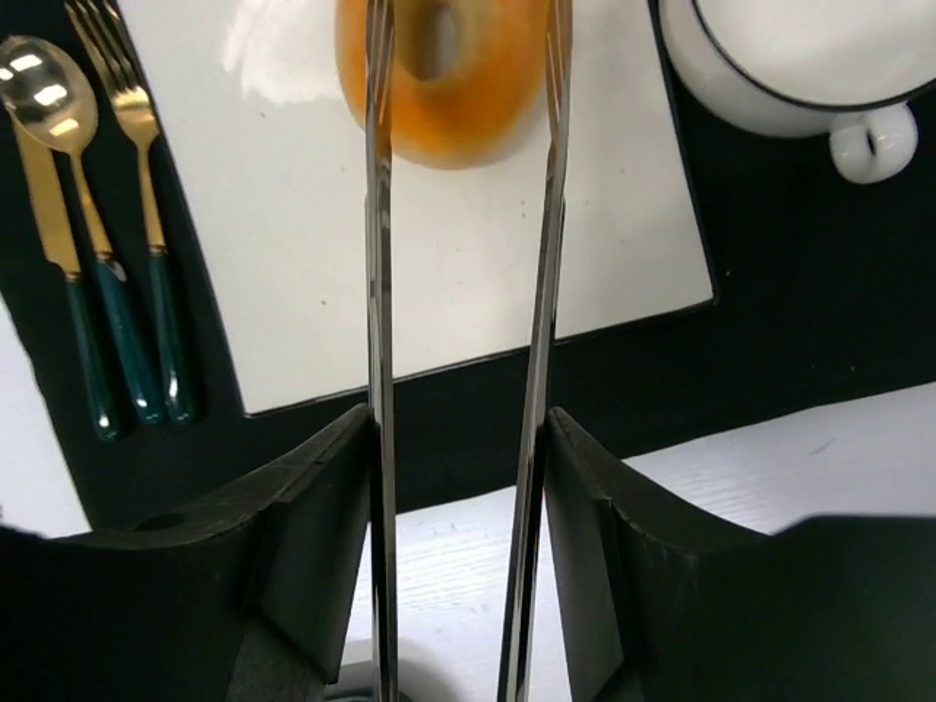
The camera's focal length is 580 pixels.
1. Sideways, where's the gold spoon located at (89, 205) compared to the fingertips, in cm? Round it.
18 centimeters to the left
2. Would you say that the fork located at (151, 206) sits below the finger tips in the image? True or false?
False
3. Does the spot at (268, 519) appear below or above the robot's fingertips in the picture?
Below
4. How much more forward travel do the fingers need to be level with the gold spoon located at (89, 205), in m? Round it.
Around 0.15 meters
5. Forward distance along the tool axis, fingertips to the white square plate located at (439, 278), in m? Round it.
Around 0.10 meters
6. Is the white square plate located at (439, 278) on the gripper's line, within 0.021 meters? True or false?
False
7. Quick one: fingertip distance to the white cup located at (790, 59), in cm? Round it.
Around 17 centimeters
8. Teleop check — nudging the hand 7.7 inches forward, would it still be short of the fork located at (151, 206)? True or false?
False
